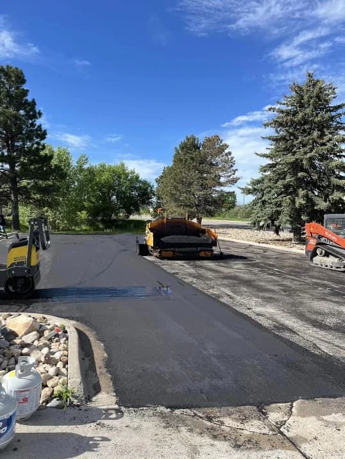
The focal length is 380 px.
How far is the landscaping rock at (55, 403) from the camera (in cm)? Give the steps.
Endpoints: (46, 404), (64, 406)
Actual span ≈ 16.6 cm
Apparent span = √((64 − 46)² + (406 − 404)²) = 18 px
Depth = focal length × actual span / apparent span = 380 × 16.6 / 18 = 350.4 cm
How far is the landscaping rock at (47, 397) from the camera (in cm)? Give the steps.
Endpoints: (46, 387), (43, 404)
Actual span ≈ 17.7 cm
Apparent span = √((46 − 43)² + (404 − 387)²) = 17 px
Depth = focal length × actual span / apparent span = 380 × 17.7 / 17 = 395.6 cm
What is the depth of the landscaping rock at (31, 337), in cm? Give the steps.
Endpoints: (23, 341), (39, 333)
Actual span ≈ 24.6 cm
Apparent span = √((39 − 23)² + (341 − 333)²) = 18 px
Depth = focal length × actual span / apparent span = 380 × 24.6 / 18 = 519.3 cm
